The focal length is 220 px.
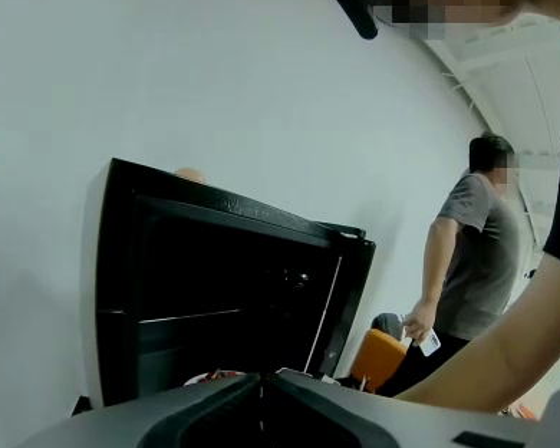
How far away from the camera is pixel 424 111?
1414 mm

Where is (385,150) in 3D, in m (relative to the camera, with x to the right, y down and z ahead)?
(0.631, -0.458, 1.263)

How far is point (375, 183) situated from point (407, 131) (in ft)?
1.605

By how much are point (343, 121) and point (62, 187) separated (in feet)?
3.991

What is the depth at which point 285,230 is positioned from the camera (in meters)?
0.248

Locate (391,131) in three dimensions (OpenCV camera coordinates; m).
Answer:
(0.685, -0.589, 1.279)

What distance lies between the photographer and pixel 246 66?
840 mm

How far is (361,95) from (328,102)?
0.268 meters

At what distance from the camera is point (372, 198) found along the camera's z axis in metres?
1.246

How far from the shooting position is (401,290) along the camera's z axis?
1421mm

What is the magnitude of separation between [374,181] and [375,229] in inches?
10.95

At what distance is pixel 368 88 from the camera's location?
117.5 centimetres

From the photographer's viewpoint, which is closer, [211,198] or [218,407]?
[218,407]

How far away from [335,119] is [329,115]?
3.9 cm

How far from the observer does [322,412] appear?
57mm

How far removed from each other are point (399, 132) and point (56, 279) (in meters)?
1.814

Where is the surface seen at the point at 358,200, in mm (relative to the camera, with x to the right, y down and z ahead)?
(429, -138, 1189)

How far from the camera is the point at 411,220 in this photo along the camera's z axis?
1.403 metres

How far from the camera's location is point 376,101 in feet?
3.973
